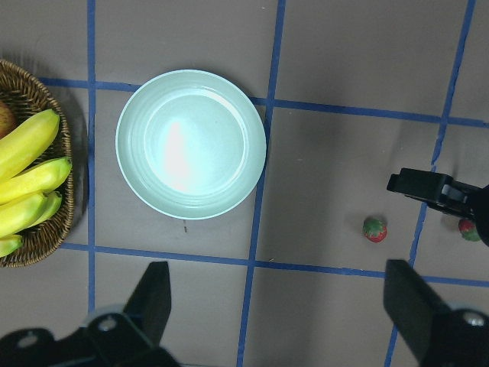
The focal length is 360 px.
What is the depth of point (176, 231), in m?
0.516
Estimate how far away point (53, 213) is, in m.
0.466
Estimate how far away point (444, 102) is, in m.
0.475
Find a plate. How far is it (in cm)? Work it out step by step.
Pixel: (191, 145)
Opposite edges: (115, 144), (265, 144)
Size in pixels = 265 − 115 = 150 px
True size ≈ 19.4 cm
Distance from the camera = focal length × true size ÷ size in pixels = 360 × 19.4 ÷ 150 = 46.6 cm
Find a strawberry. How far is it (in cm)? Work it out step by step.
Pixel: (374, 227)
Opposite edges: (363, 230), (386, 230)
Size in pixels = 386 − 363 = 23 px
True size ≈ 3.1 cm
Distance from the camera = focal length × true size ÷ size in pixels = 360 × 3.1 ÷ 23 = 48.5 cm
